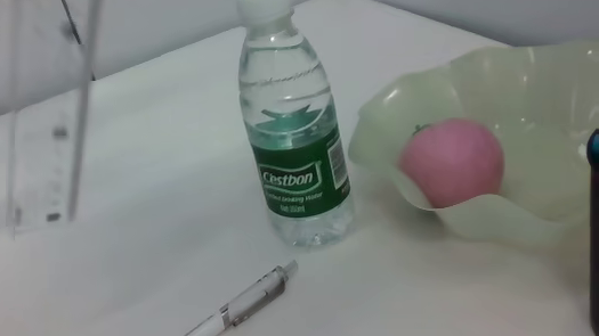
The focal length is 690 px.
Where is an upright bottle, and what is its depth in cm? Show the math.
Pixel: (294, 119)
Edges: (244, 125), (334, 103)
Size in the image = sqrt((334 - 244)^2 + (125 - 103)^2) = 93 px
True size ≈ 5.9 cm
Distance from the camera = focal length * true size / size in the image = 690 * 5.9 / 93 = 43.8 cm
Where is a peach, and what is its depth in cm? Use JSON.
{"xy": [450, 162], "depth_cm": 43.4}
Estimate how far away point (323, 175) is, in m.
0.441
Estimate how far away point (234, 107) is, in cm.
70.1
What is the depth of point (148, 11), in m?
0.888
